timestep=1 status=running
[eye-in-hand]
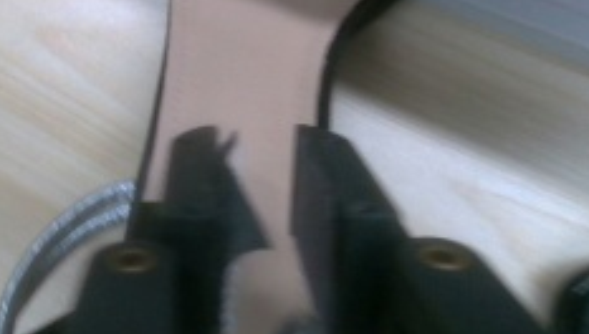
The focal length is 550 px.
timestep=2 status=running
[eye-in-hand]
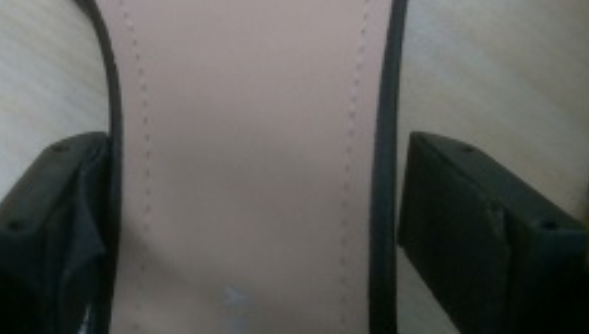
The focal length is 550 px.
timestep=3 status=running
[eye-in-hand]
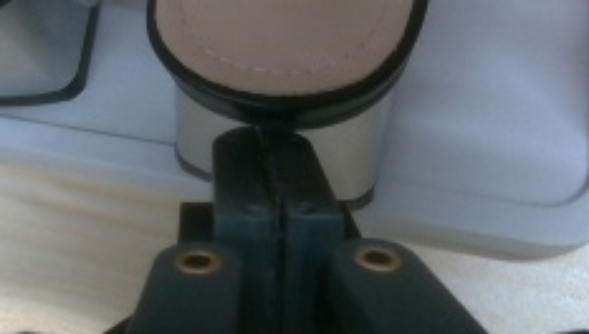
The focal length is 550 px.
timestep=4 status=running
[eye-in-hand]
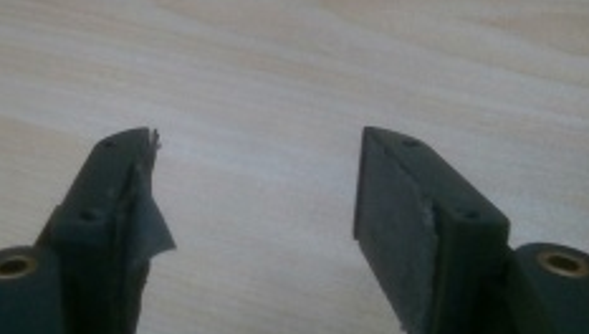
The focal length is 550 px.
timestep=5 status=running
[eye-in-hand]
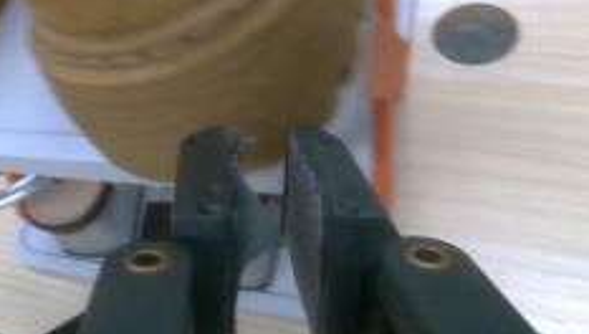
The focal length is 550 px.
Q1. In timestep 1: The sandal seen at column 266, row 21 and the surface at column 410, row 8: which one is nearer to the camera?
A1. the sandal seen at column 266, row 21

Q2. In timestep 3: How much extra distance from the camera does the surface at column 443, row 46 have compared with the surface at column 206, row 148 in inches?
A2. 2.3 in

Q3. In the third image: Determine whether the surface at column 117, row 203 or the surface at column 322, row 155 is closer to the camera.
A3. the surface at column 322, row 155

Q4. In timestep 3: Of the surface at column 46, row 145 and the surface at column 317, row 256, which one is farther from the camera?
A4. the surface at column 46, row 145

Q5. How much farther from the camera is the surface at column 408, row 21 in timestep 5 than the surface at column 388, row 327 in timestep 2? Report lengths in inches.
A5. 10.8 in

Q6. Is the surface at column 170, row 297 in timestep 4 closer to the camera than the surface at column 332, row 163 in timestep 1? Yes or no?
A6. no

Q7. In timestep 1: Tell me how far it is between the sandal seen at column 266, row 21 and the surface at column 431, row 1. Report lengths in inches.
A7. 2.5 in

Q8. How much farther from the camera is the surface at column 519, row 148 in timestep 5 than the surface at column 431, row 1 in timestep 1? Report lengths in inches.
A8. 5.0 in

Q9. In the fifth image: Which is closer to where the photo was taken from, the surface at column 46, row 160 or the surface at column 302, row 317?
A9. the surface at column 46, row 160

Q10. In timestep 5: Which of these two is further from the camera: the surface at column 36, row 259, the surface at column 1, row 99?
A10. the surface at column 36, row 259

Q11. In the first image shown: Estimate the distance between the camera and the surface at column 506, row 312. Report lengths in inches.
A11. 2.7 in

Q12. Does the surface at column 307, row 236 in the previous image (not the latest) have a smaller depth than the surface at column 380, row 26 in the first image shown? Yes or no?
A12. yes

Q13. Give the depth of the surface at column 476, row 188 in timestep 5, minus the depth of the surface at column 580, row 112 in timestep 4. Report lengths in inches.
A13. 6.3 in

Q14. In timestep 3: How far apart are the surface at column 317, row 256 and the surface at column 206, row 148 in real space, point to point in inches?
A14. 1.2 in

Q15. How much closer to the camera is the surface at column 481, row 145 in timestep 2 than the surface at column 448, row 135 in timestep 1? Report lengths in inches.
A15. 2.2 in

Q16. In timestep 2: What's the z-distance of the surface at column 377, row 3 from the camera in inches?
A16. 3.4 in

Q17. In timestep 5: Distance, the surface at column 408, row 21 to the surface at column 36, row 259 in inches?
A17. 11.4 in

